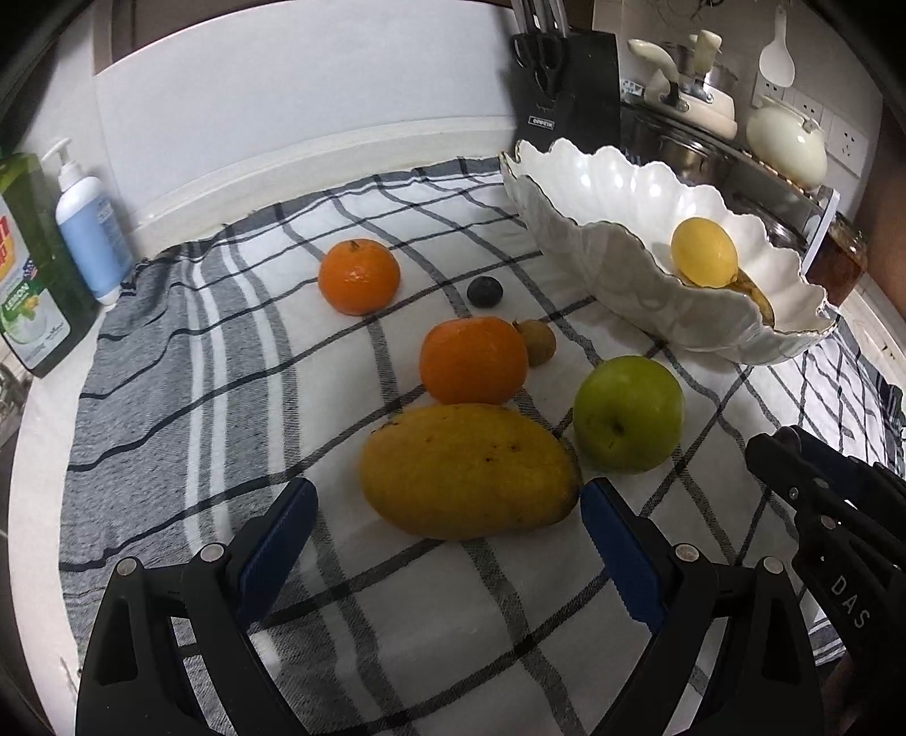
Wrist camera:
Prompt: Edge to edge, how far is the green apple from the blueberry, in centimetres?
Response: 8.6 cm

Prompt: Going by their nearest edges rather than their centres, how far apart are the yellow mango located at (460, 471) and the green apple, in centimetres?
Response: 1.5 cm

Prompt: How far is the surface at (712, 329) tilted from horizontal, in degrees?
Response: 66°

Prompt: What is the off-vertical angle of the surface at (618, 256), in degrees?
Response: 18°

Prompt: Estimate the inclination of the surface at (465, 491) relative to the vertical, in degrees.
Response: 63°

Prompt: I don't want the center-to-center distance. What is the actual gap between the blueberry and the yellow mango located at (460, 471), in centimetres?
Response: 9.3 cm

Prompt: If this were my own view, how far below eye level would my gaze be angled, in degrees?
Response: 49°

